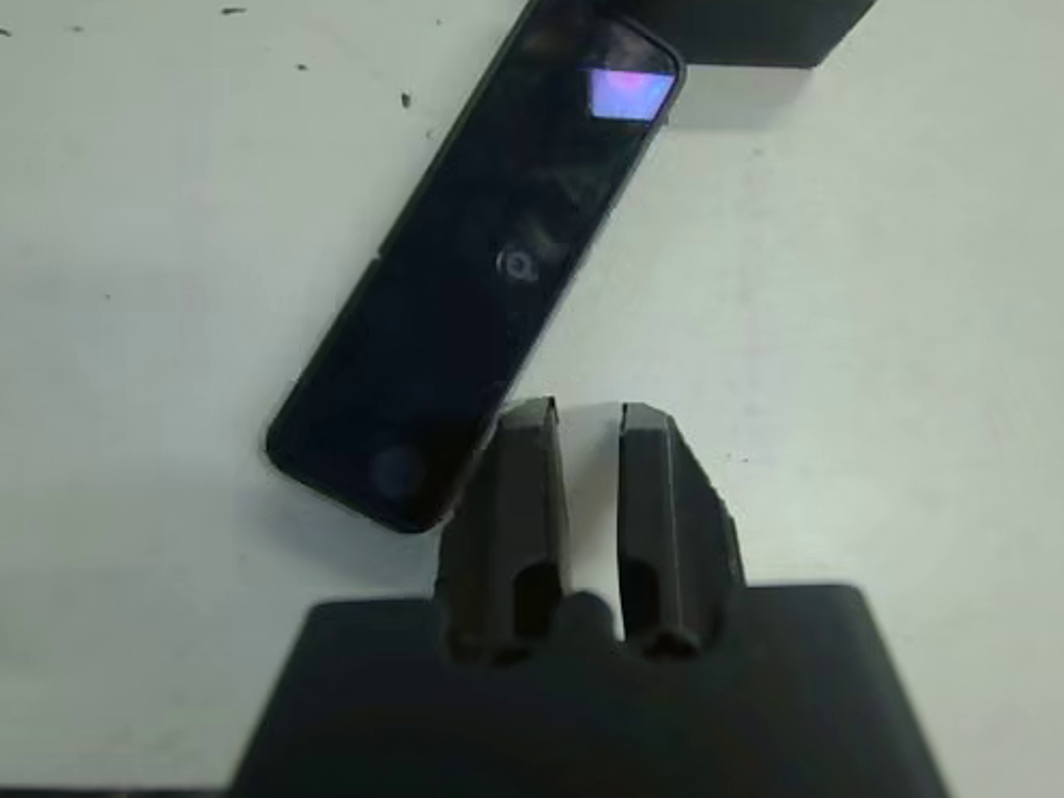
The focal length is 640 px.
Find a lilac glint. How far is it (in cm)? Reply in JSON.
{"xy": [630, 93], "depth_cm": 10.9}
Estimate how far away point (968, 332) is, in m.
0.132
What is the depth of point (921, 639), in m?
0.129
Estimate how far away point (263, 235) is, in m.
0.104
